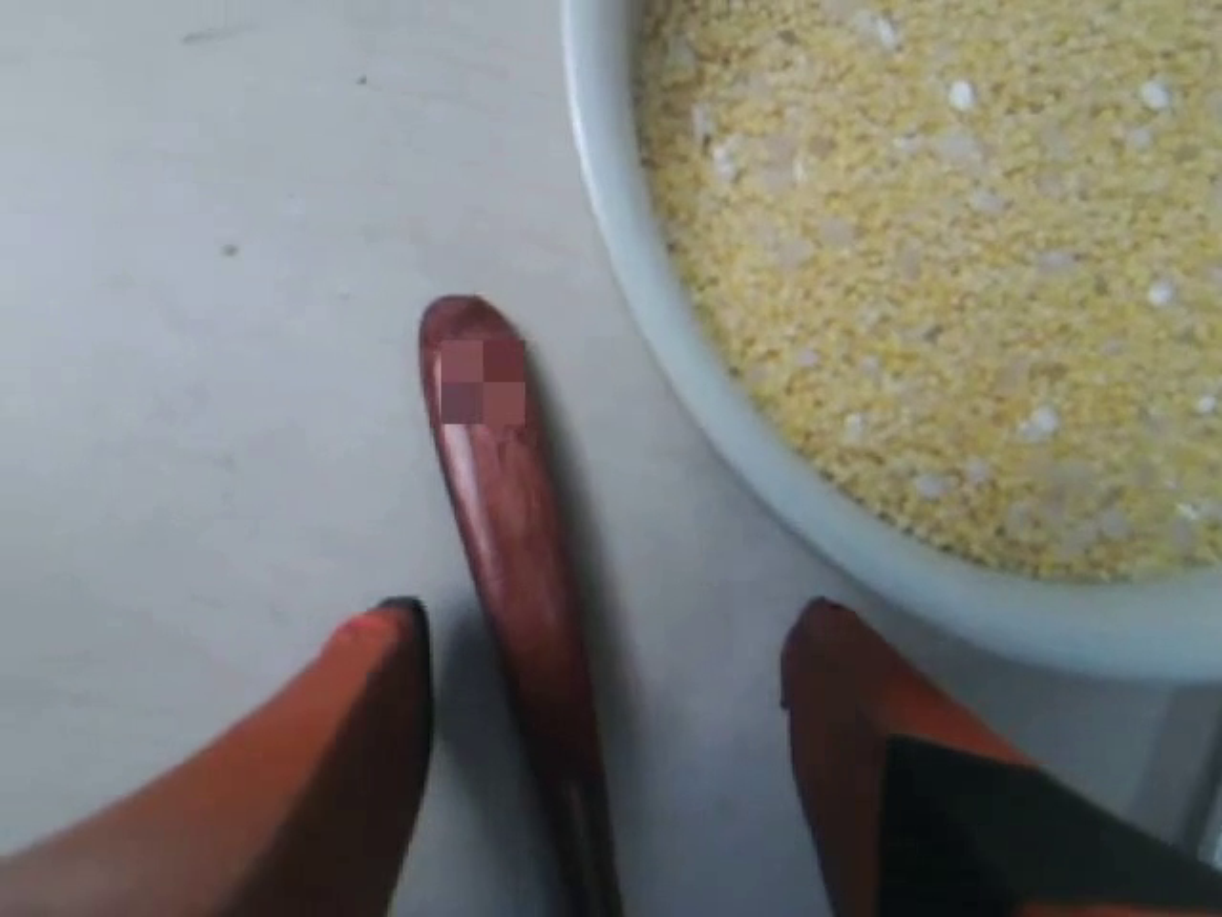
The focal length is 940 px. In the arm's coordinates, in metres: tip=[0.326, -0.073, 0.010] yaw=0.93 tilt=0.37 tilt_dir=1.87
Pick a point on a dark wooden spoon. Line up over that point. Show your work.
Dark wooden spoon: pixel (485, 421)
Going straight down, the gripper lands at: (597, 633)
Offset right in the image ≈ -0.016 m
Offset up in the image ≈ 0.032 m
Image right, in the arm's axes = (cos(yaw), sin(yaw)) = (cos(0.93), sin(0.93)) = (0.598, 0.802)
Image up, in the arm's axes = (-sin(yaw), cos(yaw)) = (-0.802, 0.598)
Move = offset right × image right + offset up × image up = -0.016 × (0.598, 0.802) + 0.032 × (-0.802, 0.598) = (-0.035, 0.006) m
Target = tip + move = (0.326, -0.073) + (-0.035, 0.006) = (0.291, -0.067) m
Length of the move = √((-0.035)² + 0.006²) = 0.036 m
Lined up before moving (within 0.02 m)? 0.036 ≥ 0.02, so no
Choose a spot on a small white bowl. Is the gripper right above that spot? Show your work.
Small white bowl: pixel (1152, 629)
Going straight down, the gripper lands at: (597, 633)
Offset right in the image ≈ 0.044 m
Offset up in the image ≈ 0.013 m
Image right, in the arm's axes = (cos(yaw), sin(yaw)) = (cos(0.93), sin(0.93)) = (0.598, 0.802)
Image up, in the arm's axes = (-sin(yaw), cos(yaw)) = (-0.802, 0.598)
Move = offset right × image right + offset up × image up = 0.044 × (0.598, 0.802) + 0.013 × (-0.802, 0.598) = (0.016, 0.043) m
Target = tip + move = (0.326, -0.073) + (0.016, 0.043) = (0.342, -0.030) m
Length of the move = √(0.016² + 0.043²) = 0.046 m
Lined up (within 0.02 m)? 0.046 ≥ 0.02, so no
